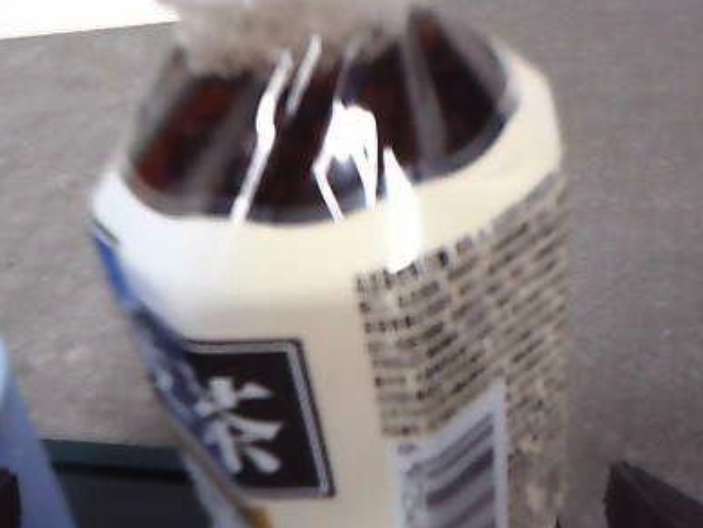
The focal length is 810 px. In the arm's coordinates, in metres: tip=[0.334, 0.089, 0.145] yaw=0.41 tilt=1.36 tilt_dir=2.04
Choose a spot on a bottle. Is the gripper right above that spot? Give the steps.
Bottle: pixel (344, 319)
Where the gripper would land: (318, 491)
Gap right in the image ≈ 0.014 m
Gap up in the image ≈ -0.025 m (measured in the arm's xy plane; from this camera angle, the point appears above the landing spot)
Image right, in the arm's axes = (cos(yaw), sin(yaw)) = (cos(0.41), sin(0.41)) = (0.917, 0.399)
Image up, in the arm's axes = (-sin(yaw), cos(yaw)) = (-0.399, 0.917)
Move = gap right × image right + gap up × image up = 0.014 × (0.917, 0.399) + (-0.025) × (-0.399, 0.917) = (0.023, -0.017) m
New position = tip + move = (0.334, 0.089) + (0.023, -0.017) = (0.357, 0.072) m
Length of the move = √(0.023² + (-0.017)²) = 0.029 m
Lined up (within 0.02 m)? 0.029 ≥ 0.02, so no
